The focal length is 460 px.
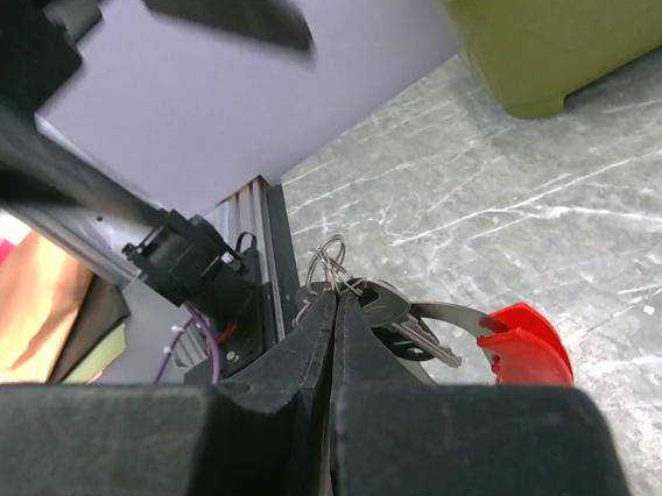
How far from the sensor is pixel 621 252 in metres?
0.33

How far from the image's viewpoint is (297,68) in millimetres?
695

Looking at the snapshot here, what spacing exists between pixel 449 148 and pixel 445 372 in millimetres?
290

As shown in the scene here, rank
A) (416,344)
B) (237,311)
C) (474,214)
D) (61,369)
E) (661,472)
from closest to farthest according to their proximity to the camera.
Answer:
1. (416,344)
2. (661,472)
3. (474,214)
4. (237,311)
5. (61,369)

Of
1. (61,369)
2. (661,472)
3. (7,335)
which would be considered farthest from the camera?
(7,335)

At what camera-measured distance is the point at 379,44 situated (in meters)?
0.69

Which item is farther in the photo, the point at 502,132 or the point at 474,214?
the point at 502,132

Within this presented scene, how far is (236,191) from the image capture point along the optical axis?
0.80m

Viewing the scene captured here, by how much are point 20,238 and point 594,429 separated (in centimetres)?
156.5

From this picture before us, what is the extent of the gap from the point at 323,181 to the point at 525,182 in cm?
30.5

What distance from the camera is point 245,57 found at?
0.68m

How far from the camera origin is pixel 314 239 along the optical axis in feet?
1.91

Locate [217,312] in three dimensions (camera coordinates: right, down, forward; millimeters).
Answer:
(-129, 73, 528)

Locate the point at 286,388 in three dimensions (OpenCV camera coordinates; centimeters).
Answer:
(-0.7, 2.3, 7.5)

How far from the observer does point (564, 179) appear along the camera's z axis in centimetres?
40.8

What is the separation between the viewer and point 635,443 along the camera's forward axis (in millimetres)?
253

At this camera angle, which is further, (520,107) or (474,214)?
(520,107)

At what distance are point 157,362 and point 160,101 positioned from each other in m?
0.38

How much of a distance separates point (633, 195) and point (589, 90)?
167mm

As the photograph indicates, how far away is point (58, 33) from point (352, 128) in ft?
1.98

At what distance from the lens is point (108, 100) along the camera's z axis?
67.9 cm

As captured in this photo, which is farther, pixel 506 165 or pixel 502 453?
pixel 506 165

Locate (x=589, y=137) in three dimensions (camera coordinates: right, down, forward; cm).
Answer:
(24.7, -10.6, 42.3)
